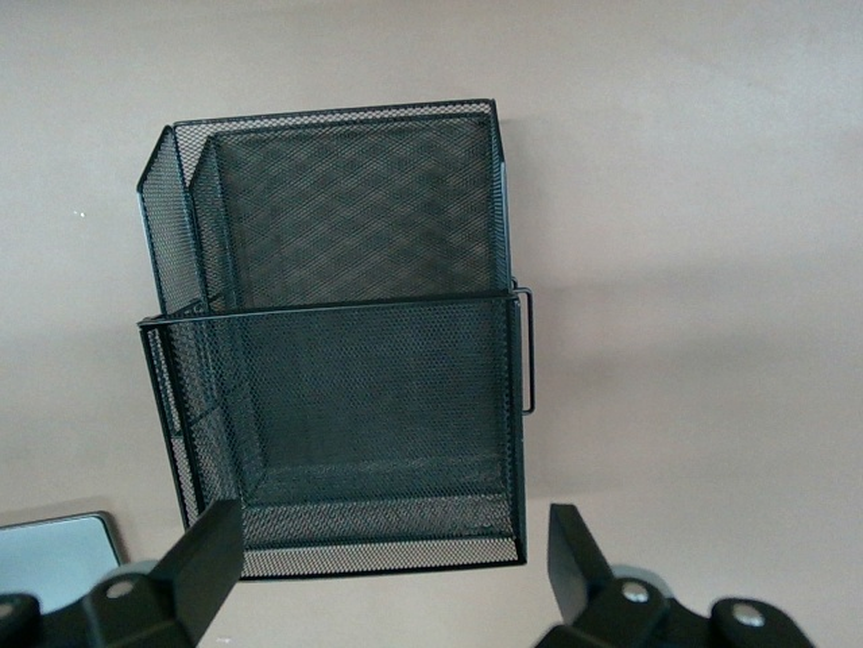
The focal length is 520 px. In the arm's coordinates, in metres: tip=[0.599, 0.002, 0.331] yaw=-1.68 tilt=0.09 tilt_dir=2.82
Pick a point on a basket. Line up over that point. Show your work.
Basket: pixel (333, 340)
Spot straight below the gripper: (426, 319)
Gap right in the picture ~ -0.087 m
Gap up in the picture ~ -0.019 m
Picture right, in the arm's axes = (cos(yaw), sin(yaw)) = (cos(-1.68), sin(-1.68)) = (-0.109, -0.994)
Picture up, in the arm's axes = (-sin(yaw), cos(yaw)) = (0.994, -0.109)
Move = gap right * picture right + gap up * picture up = -0.087 * (-0.109, -0.994) + (-0.019) * (0.994, -0.109) = (-0.009, 0.089) m
Target = tip + move = (0.599, 0.002) + (-0.009, 0.089) = (0.590, 0.091) m
Distance to move = sqrt((-0.009)**2 + 0.089**2) = 0.089 m
Lined up already (within 0.02 m)? 0.089 >= 0.02, so no
